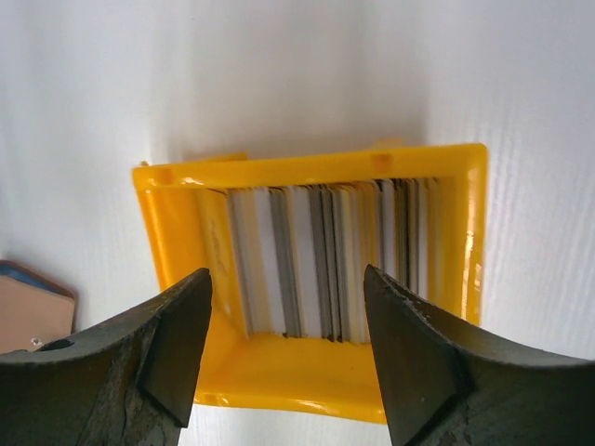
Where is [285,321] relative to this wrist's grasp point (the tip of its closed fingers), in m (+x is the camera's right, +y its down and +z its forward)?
(-0.003, 0.033, 0.057)

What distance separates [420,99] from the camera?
0.190 meters

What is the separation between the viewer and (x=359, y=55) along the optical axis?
0.191m

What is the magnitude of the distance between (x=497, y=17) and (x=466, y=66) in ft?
0.080

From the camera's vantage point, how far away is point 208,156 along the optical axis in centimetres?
23.0

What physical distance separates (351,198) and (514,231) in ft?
0.312

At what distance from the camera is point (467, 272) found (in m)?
0.147

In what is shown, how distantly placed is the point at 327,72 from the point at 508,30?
8.8 centimetres

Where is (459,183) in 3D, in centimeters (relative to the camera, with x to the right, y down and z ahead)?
(6.1, -1.6, 13.6)

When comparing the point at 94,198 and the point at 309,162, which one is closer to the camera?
the point at 309,162

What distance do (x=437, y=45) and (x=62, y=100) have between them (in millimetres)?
238

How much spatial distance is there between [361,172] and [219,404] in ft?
0.446

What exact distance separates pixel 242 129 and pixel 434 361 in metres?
0.178

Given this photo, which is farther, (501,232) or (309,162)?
(501,232)

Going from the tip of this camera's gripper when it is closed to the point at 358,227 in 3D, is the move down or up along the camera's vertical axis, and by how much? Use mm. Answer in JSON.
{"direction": "up", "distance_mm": 20}

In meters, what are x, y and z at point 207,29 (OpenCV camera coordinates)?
(-0.051, -0.113, 0.207)

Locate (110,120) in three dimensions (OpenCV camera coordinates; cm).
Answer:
(-12.4, -7.0, 24.0)

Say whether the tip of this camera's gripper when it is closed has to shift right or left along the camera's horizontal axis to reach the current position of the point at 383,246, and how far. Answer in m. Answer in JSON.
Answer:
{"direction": "right", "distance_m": 0.046}

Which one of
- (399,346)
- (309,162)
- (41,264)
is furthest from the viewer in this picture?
(41,264)

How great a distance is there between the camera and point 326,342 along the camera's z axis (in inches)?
8.04

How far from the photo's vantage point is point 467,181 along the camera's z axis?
0.438 feet

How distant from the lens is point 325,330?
7.95 inches

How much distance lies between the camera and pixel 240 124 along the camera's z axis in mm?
219

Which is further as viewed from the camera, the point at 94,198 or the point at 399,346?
the point at 94,198

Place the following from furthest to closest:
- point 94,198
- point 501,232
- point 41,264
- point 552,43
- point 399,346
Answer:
point 41,264
point 94,198
point 501,232
point 552,43
point 399,346

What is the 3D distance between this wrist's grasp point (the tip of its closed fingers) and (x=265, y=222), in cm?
4.9

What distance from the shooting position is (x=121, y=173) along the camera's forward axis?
0.819ft
